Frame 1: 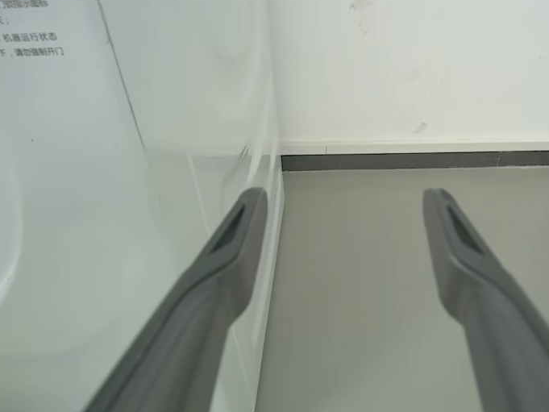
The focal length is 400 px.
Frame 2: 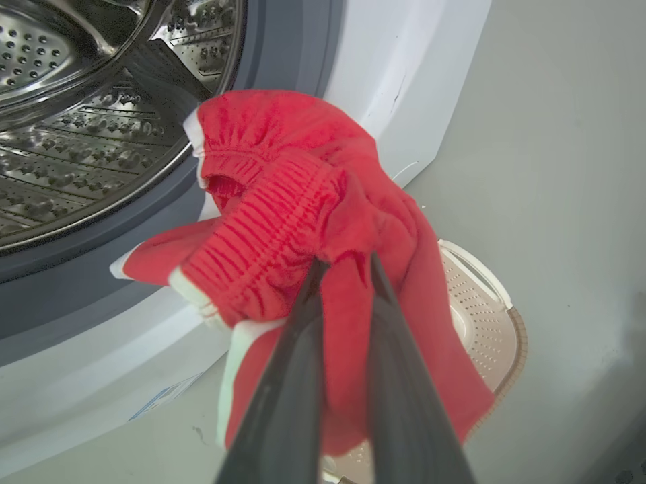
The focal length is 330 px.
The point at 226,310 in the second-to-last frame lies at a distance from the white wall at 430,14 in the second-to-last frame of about 79.1 cm.
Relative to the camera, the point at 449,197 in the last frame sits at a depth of 58.2 cm.
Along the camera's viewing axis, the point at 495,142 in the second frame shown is 58.2 cm out.
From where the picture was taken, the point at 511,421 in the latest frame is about 49.9 cm away.
